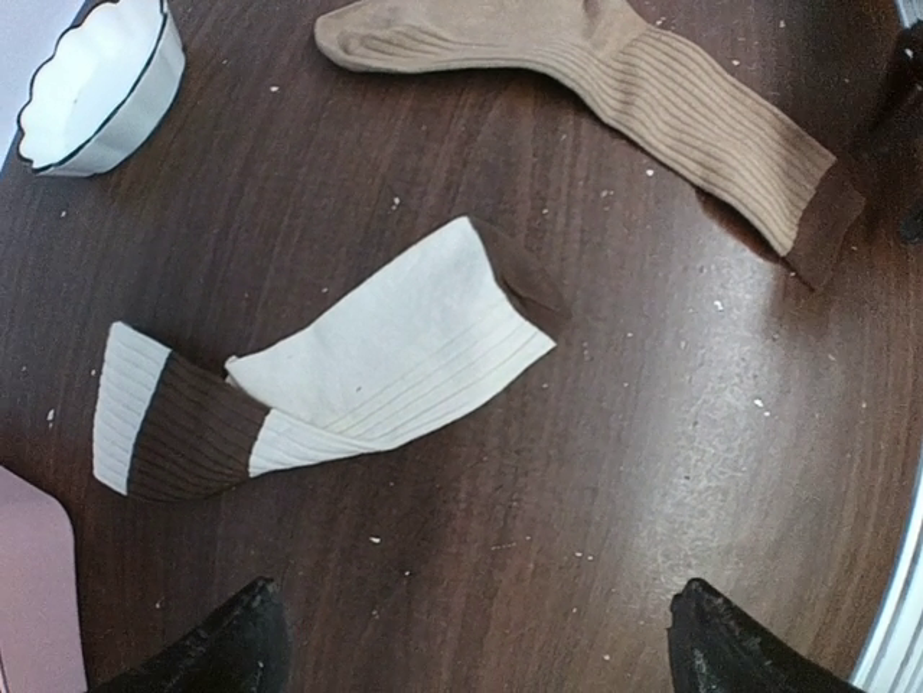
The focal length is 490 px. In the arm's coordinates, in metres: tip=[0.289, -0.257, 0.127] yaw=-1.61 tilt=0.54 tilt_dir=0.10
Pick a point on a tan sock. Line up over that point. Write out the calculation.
Tan sock: pixel (652, 85)
Spot straight below the gripper: (500, 508)
Error right in the picture ≈ 0.082 m
Error up in the picture ≈ 0.211 m
Picture right, in the arm's axes = (cos(yaw), sin(yaw)) = (cos(-1.61), sin(-1.61)) = (-0.039, -0.999)
Picture up, in the arm's axes = (-sin(yaw), cos(yaw)) = (0.999, -0.039)
Move = error right · picture right + error up · picture up = 0.082 · (-0.039, -0.999) + 0.211 · (0.999, -0.039) = (0.208, -0.090) m
Goal = tip + move = (0.289, -0.257) + (0.208, -0.090) = (0.497, -0.347) m
Length of the move = √(0.208² + (-0.090)²) = 0.227 m
Already lined up (within 0.02 m)? 0.227 ≥ 0.02, so no
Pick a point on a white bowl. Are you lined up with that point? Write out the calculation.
White bowl: pixel (107, 85)
Spot straight below the gripper: (500, 508)
Error right in the picture ≈ -0.273 m
Error up in the picture ≈ 0.261 m
Picture right, in the arm's axes = (cos(yaw), sin(yaw)) = (cos(-1.61), sin(-1.61)) = (-0.039, -0.999)
Picture up, in the arm's axes = (-sin(yaw), cos(yaw)) = (0.999, -0.039)
Move = error right · picture right + error up · picture up = -0.273 · (-0.039, -0.999) + 0.261 · (0.999, -0.039) = (0.271, 0.263) m
Goal = tip + move = (0.289, -0.257) + (0.271, 0.263) = (0.560, 0.006) m
Length of the move = √(0.271² + 0.263²) = 0.378 m
Lined up (within 0.02 m)? 0.378 ≥ 0.02, so no
